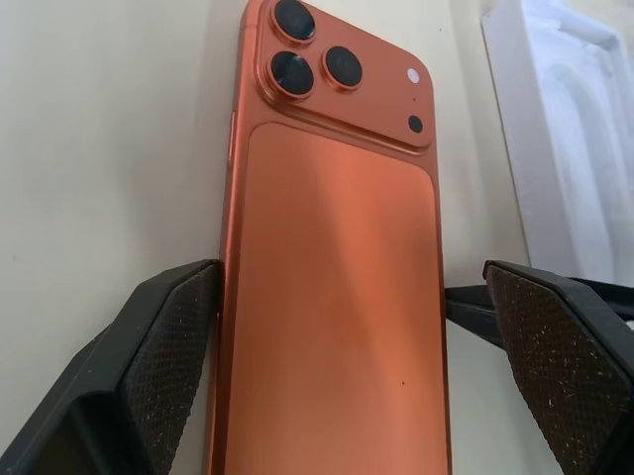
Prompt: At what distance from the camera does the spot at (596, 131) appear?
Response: About 21.6 centimeters.

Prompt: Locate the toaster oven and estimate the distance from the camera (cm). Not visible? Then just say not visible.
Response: not visible

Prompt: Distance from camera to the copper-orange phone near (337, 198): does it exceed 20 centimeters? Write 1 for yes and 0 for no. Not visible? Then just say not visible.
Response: 0.

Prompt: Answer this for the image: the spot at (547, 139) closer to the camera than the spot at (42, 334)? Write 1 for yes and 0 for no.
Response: 0

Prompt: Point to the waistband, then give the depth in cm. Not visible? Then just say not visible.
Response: not visible

